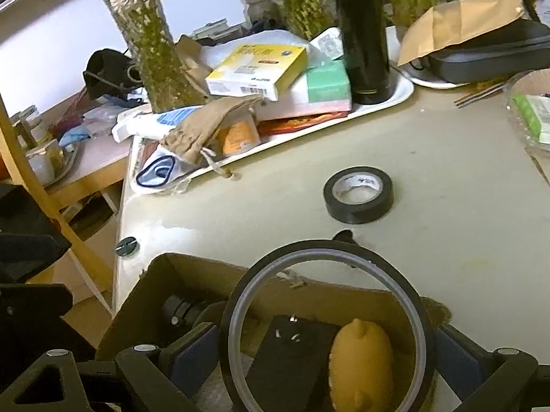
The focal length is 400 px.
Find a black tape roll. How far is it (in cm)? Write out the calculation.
Position in the image: (375, 180)
Opposite edges: (325, 202), (392, 188)
Size in the image = sqrt((392 - 325)^2 + (202 - 188)^2) = 68 px
True size: about 7.0 cm
Distance from the camera = focal length * true size / size in the image = 400 * 7.0 / 68 = 41.2 cm
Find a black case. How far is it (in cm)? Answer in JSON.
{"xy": [520, 46], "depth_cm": 48.5}
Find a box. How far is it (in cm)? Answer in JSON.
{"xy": [253, 69], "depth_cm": 50.0}
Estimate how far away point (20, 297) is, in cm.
16.3
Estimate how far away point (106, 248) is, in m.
0.846
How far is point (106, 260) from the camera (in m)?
0.829
